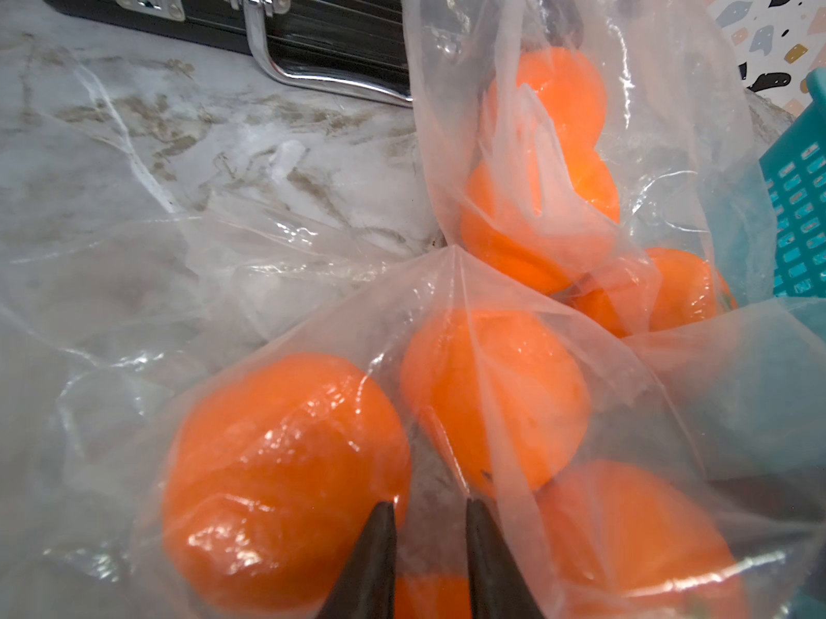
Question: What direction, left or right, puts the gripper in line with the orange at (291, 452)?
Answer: left

